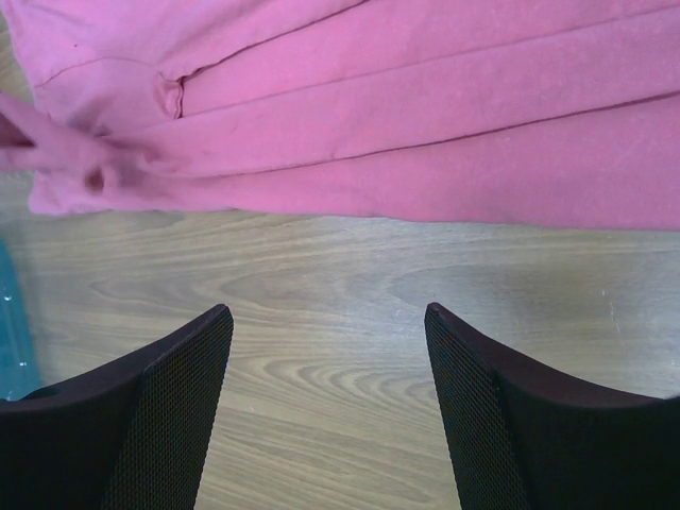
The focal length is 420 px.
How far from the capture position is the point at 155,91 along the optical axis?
0.352 metres

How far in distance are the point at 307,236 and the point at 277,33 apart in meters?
0.139

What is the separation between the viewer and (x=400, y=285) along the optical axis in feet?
0.868

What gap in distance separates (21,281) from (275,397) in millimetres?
462

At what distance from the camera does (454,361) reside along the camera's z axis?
0.112m

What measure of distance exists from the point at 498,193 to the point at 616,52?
0.080 metres

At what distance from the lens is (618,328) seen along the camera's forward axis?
0.204m

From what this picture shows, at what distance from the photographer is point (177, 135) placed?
1.115 feet

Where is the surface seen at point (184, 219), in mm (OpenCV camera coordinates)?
(-140, -33, 366)

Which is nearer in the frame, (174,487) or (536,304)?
(174,487)

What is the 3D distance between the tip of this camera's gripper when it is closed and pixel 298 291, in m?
0.163

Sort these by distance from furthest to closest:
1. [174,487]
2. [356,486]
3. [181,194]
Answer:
[181,194], [356,486], [174,487]

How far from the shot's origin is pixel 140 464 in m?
0.084

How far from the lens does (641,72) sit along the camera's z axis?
0.603ft

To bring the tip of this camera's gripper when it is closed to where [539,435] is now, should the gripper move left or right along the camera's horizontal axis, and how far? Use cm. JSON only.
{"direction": "right", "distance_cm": 3.6}

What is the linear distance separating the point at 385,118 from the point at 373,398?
0.609 ft

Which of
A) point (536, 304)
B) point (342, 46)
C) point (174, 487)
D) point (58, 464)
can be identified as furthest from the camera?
point (342, 46)

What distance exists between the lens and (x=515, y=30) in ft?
0.682

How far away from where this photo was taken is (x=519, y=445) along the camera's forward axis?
71 millimetres

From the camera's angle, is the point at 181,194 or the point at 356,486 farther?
the point at 181,194

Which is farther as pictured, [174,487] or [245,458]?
[245,458]

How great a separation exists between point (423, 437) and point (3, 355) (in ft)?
2.221

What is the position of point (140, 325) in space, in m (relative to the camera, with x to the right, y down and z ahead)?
(-0.209, 0.071, 0.429)

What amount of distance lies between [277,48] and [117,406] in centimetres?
26.8

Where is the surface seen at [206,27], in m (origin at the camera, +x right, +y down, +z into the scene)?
(-0.104, -0.176, 0.316)

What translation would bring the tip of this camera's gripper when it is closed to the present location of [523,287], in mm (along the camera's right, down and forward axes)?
(104, -3, 76)

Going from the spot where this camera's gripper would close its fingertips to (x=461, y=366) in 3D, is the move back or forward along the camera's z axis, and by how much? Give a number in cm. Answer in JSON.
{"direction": "back", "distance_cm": 4.4}
